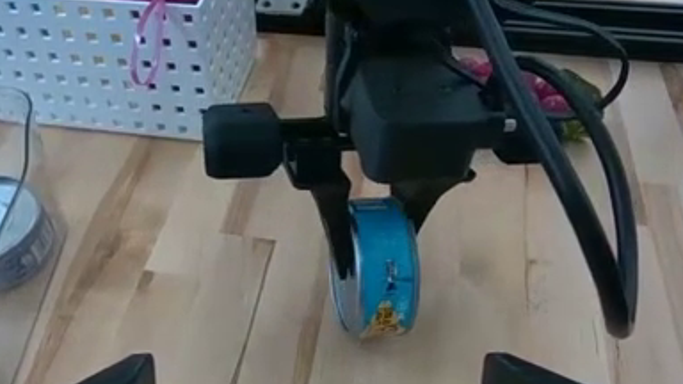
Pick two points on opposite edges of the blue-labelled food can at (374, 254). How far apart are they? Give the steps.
True span: about 7.8 cm
Endpoints: (374, 198), (374, 333)
Span in pixels = 333 - 198 = 135 px
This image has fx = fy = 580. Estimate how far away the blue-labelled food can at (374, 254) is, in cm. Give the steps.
Depth = focal length * true span / span in pixels = 580 * 7.8 / 135 = 33.5 cm
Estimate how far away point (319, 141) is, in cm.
29.4
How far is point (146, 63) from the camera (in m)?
0.442
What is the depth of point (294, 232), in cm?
42.9
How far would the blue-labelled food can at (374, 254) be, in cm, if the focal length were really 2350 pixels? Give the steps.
Depth = focal length * true span / span in pixels = 2350 * 7.8 / 135 = 135.8 cm
